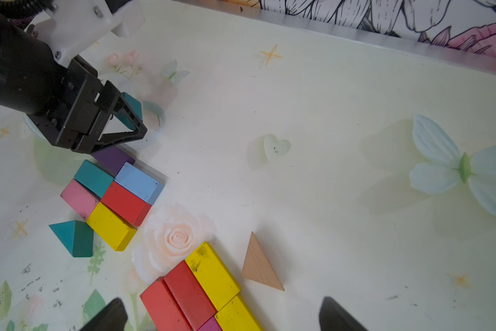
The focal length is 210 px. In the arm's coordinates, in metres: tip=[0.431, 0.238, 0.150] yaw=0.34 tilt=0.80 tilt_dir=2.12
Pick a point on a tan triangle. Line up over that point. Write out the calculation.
Tan triangle: at (259, 271)
Where the gripper would land: (249, 281)
Error right in the picture: about 0.011 m
Error up in the picture: about 0.010 m
Picture right, in the arm's axes = (cos(yaw), sin(yaw)) = (cos(0.34), sin(0.34)) = (0.943, 0.333)
Picture up, in the arm's axes = (-sin(yaw), cos(yaw)) = (-0.333, 0.943)
Move = error right * picture right + error up * picture up = 0.011 * (0.943, 0.333) + 0.010 * (-0.333, 0.943) = (0.007, 0.013) m
New position = tip + move = (0.431, 0.238) + (0.007, 0.013) = (0.438, 0.251) m
Length of the move = sqrt(0.007^2 + 0.013^2) = 0.015 m
Lined up to begin with (within 0.02 m)? 0.015 < 0.02, so yes
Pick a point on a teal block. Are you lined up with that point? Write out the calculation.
Teal block: at (74, 232)
Where the gripper would land: (249, 281)
Error right in the picture: about -0.204 m
Error up in the picture: about 0.048 m
Picture right, in the arm's axes = (cos(yaw), sin(yaw)) = (cos(0.34), sin(0.34)) = (0.943, 0.333)
Picture up, in the arm's axes = (-sin(yaw), cos(yaw)) = (-0.333, 0.943)
Move = error right * picture right + error up * picture up = -0.204 * (0.943, 0.333) + 0.048 * (-0.333, 0.943) = (-0.208, -0.023) m
New position = tip + move = (0.431, 0.238) + (-0.208, -0.023) = (0.223, 0.215) m
Length of the move = sqrt((-0.208)^2 + (-0.023)^2) = 0.209 m
Lined up (within 0.02 m)? 0.209 >= 0.02, so no
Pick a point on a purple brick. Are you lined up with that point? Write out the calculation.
Purple brick: at (111, 157)
Where the gripper would land: (249, 281)
Error right in the picture: about -0.179 m
Error up in the picture: about 0.142 m
Picture right, in the arm's axes = (cos(yaw), sin(yaw)) = (cos(0.34), sin(0.34)) = (0.943, 0.333)
Picture up, in the arm's axes = (-sin(yaw), cos(yaw)) = (-0.333, 0.943)
Move = error right * picture right + error up * picture up = -0.179 * (0.943, 0.333) + 0.142 * (-0.333, 0.943) = (-0.216, 0.074) m
New position = tip + move = (0.431, 0.238) + (-0.216, 0.074) = (0.215, 0.312) m
Length of the move = sqrt((-0.216)^2 + 0.074^2) = 0.228 m
Lined up (within 0.02 m)? 0.228 >= 0.02, so no
